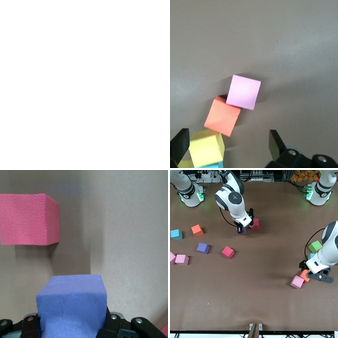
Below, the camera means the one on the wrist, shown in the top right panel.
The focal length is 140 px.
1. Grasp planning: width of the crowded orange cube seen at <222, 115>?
about 2.3 inches
